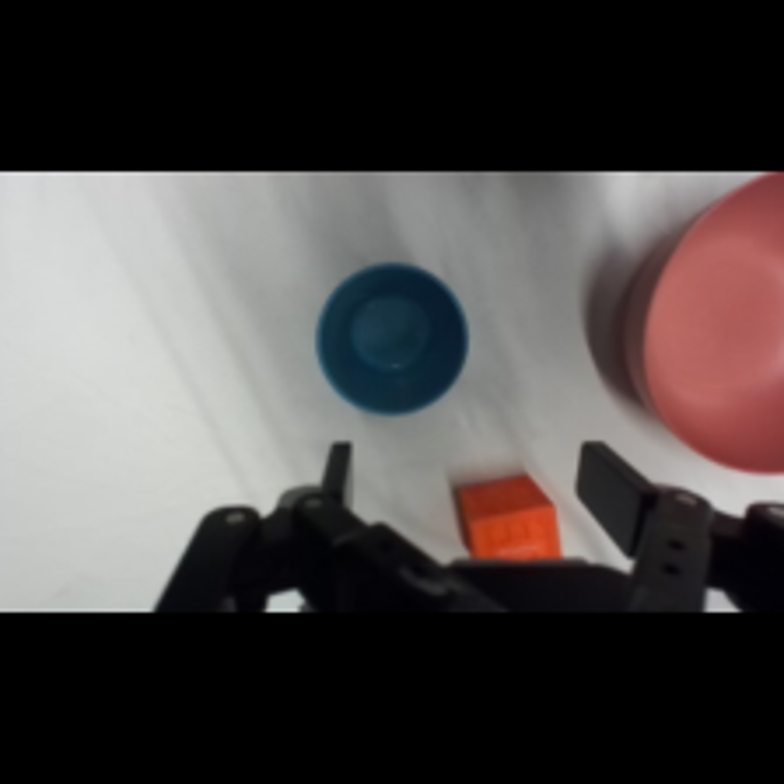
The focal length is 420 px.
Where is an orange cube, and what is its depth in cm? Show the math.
Position in the image: (509, 519)
Edges: (462, 530), (555, 514)
Size in the image = sqrt((555 - 462)**2 + (530 - 514)**2) = 94 px
True size ~ 6.0 cm
Depth = focal length * true size / size in the image = 420 * 6.0 / 94 = 26.8 cm
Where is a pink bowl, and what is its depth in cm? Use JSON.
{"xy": [705, 327], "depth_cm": 28.7}
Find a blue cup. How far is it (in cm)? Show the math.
Position in the image: (393, 337)
Edges: (340, 392), (444, 288)
Size in the image = sqrt((444 - 340)**2 + (392 - 288)**2) = 147 px
True size ~ 9.3 cm
Depth = focal length * true size / size in the image = 420 * 9.3 / 147 = 26.6 cm
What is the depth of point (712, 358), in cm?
29.2
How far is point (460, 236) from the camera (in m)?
0.279
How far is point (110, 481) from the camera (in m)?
0.319
